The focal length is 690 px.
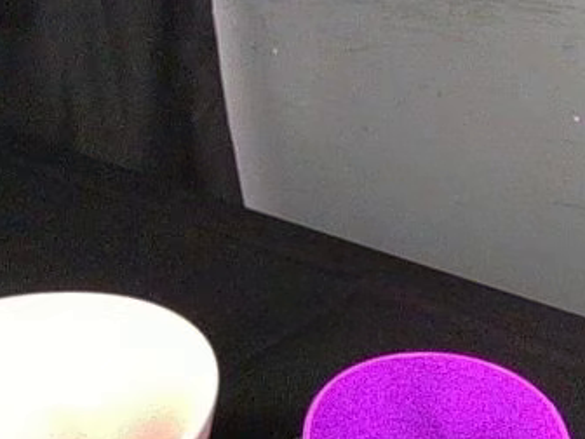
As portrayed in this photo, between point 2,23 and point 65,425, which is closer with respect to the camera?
point 65,425

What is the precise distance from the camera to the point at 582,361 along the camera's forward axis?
339 millimetres

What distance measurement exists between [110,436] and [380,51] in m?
0.601

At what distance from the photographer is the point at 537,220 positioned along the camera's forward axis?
70.9 centimetres

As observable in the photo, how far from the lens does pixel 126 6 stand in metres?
0.866

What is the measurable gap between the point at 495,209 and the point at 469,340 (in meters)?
0.405

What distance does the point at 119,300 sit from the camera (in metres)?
0.270

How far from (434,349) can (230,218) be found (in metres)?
0.231

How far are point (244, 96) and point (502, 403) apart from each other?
0.851 meters

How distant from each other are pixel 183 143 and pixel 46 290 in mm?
462

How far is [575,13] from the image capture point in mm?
615

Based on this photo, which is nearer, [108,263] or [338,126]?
[108,263]

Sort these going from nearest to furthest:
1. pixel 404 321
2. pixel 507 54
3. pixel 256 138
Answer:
1. pixel 404 321
2. pixel 507 54
3. pixel 256 138

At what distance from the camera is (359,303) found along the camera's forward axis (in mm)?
407

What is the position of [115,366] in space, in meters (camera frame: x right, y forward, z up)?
(-0.066, 0.270, -0.056)

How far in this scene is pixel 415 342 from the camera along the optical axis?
1.205 ft

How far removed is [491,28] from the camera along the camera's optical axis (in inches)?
26.70

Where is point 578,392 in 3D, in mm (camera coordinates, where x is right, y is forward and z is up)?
(138, 318, -84)

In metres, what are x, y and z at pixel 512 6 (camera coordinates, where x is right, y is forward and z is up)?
(0.218, 0.656, 0.212)

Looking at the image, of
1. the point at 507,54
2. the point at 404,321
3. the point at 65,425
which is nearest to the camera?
the point at 65,425

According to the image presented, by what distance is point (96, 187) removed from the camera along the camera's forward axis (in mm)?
628

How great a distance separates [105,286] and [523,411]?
0.350 m

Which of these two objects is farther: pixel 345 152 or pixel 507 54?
pixel 345 152
